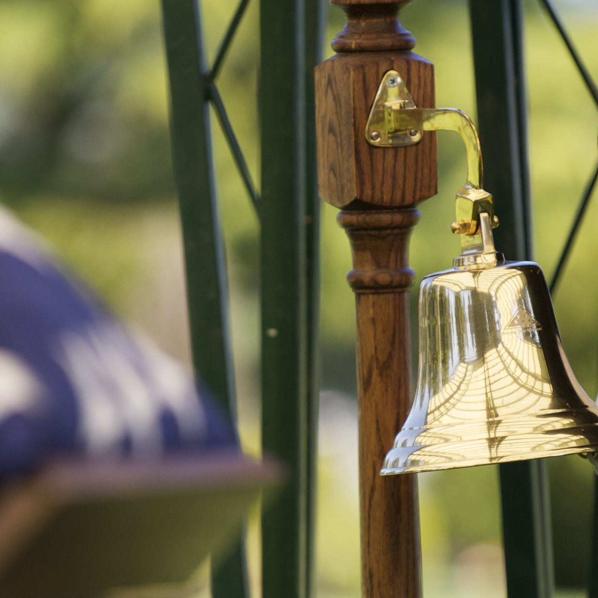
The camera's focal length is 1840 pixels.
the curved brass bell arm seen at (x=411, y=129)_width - 0.3 feet.
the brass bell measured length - 1.1 feet.
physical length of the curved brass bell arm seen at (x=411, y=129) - 0.6 feet.
